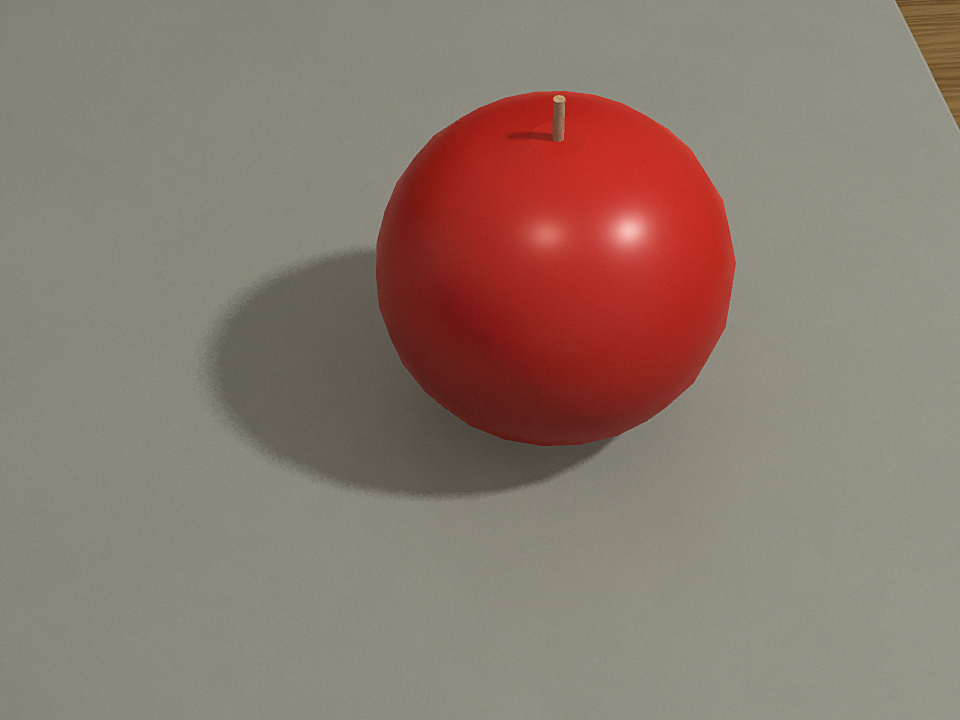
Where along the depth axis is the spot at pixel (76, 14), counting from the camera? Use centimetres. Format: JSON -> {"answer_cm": 47.9}
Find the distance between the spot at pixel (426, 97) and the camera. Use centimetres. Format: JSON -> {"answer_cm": 44.6}
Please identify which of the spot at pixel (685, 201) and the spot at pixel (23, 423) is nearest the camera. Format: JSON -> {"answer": "spot at pixel (685, 201)"}
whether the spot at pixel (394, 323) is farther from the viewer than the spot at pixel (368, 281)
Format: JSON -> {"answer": false}
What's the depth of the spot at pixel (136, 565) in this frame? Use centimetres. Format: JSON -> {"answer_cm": 32.9}
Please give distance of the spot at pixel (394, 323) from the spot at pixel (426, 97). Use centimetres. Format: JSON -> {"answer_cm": 14.1}
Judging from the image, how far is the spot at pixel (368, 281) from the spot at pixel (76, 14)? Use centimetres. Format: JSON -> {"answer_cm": 16.2}
